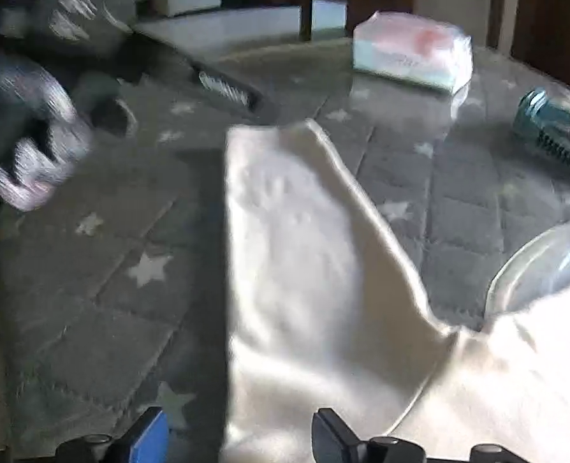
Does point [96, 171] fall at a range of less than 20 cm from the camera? No
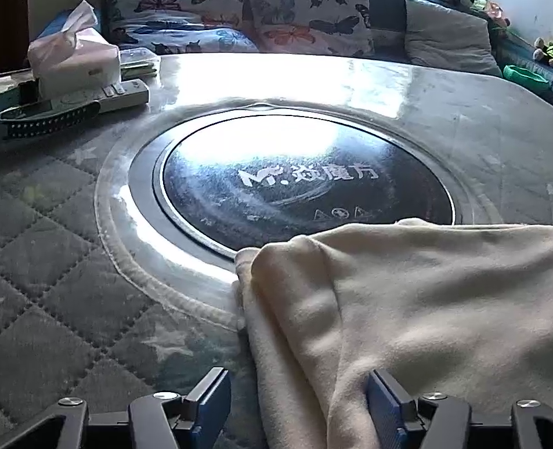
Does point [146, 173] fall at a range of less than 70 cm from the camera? Yes
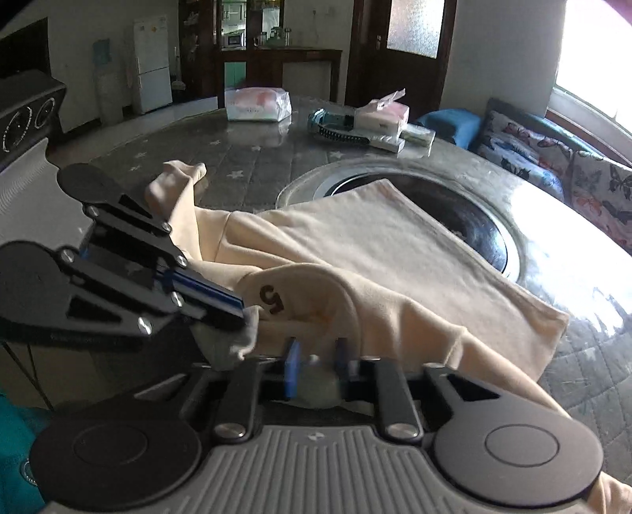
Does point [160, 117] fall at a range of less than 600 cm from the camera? Yes
